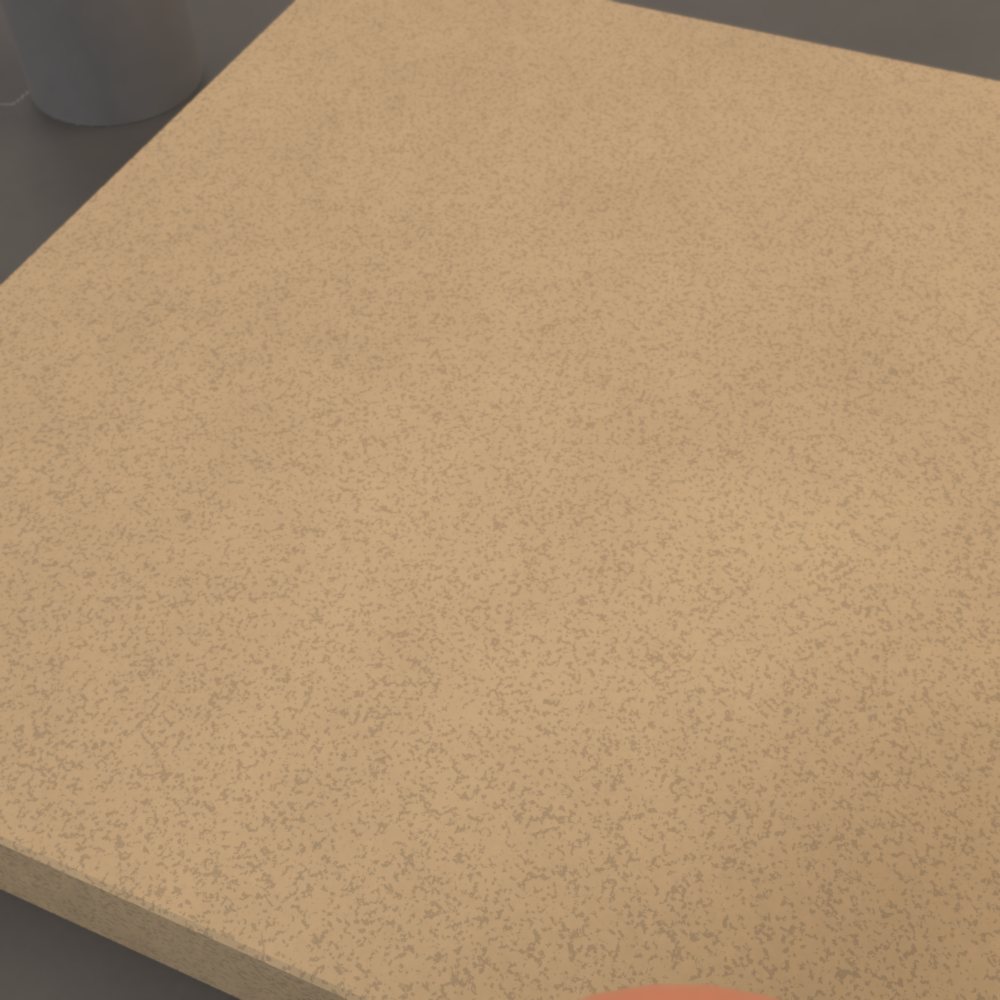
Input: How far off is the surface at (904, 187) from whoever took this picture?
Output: The surface at (904, 187) sits about 0.261 meters away.
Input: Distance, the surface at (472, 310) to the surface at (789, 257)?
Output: Straight line: 0.066 meters.
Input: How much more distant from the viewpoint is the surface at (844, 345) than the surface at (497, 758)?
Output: 0.055 meters more distance.
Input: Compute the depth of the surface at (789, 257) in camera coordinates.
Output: Estimated at 0.247 meters.
